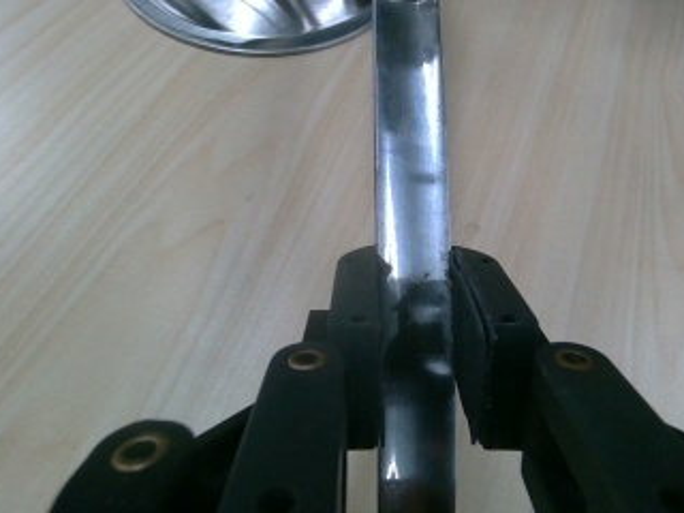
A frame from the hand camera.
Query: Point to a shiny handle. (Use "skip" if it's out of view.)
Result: 409,161
